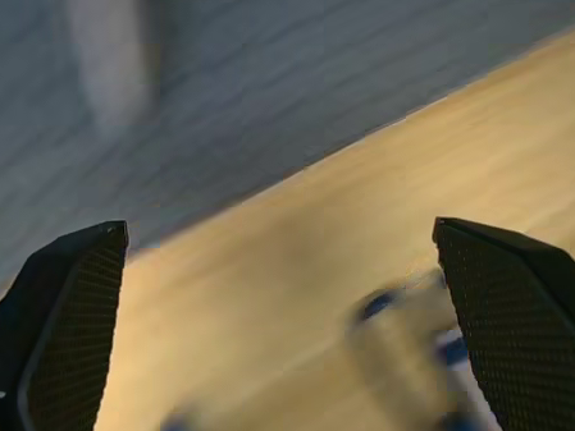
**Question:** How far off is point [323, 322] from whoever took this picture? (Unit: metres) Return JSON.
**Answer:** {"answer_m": 0.262}

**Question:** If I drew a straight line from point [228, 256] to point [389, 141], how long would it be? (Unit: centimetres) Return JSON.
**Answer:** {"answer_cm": 12.2}

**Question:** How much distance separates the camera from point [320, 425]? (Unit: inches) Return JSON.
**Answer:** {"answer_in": 9.3}

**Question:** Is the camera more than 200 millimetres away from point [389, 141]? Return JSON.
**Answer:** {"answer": true}

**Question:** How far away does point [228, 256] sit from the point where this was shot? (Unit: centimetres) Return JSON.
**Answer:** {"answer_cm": 28.3}

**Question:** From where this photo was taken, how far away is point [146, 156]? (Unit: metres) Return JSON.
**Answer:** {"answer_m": 0.231}

